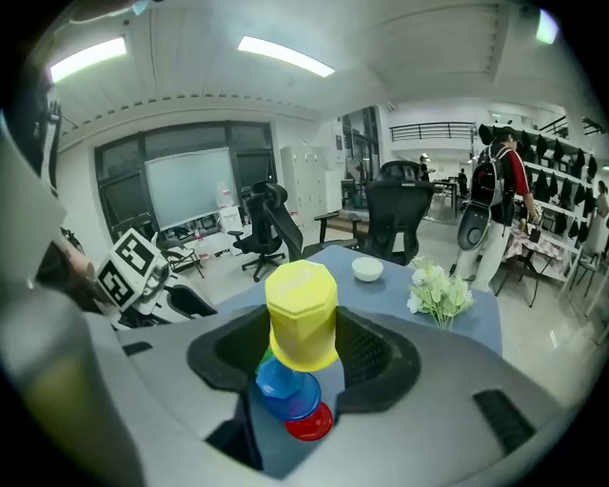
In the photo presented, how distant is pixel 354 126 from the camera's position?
418.5 cm

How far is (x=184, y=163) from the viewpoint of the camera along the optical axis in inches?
80.96

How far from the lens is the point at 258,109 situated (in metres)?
2.291

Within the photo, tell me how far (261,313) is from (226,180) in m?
3.270

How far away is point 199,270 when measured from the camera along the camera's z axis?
1.922 meters

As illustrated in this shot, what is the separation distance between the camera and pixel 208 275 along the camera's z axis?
1952 millimetres

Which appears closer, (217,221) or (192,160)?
(192,160)

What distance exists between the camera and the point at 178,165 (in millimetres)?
1995

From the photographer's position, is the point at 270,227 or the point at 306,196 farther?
the point at 306,196

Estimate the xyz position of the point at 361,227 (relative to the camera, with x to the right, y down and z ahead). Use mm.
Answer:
(1181, -209, 2857)

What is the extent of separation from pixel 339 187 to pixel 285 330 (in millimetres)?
3964

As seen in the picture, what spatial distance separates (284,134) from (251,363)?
3.780m

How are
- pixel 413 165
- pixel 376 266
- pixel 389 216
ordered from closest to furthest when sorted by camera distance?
pixel 376 266 → pixel 413 165 → pixel 389 216

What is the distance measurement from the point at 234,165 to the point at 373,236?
2981 millimetres

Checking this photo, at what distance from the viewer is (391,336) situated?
0.049m

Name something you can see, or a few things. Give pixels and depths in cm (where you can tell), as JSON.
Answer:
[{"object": "red cup", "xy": [310, 421]}, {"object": "upside-down yellow cup", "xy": [302, 315], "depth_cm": 8.0}, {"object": "blue cup", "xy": [284, 390]}]

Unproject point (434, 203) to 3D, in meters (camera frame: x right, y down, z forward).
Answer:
(3.000, -0.802, 2.590)

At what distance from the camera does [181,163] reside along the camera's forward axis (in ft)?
6.623
